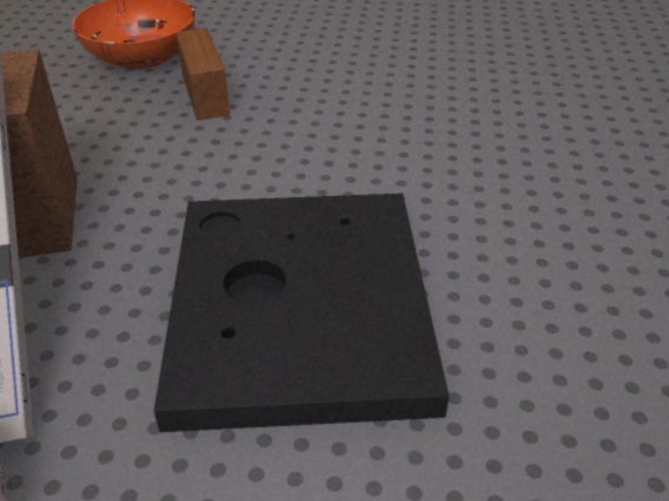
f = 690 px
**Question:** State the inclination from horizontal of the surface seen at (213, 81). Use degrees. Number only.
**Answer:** 90

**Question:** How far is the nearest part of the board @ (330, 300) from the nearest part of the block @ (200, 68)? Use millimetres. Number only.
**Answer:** 112

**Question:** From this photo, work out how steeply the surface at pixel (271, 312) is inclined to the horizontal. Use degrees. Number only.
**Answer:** 0

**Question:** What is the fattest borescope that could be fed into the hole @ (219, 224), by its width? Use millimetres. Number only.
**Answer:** 22

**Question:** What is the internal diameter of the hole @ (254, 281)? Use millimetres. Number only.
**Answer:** 31

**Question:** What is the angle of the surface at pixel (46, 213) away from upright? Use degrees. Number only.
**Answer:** 0

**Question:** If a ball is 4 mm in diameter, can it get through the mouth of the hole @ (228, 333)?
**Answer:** Yes.

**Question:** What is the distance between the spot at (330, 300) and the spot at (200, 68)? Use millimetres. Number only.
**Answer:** 215

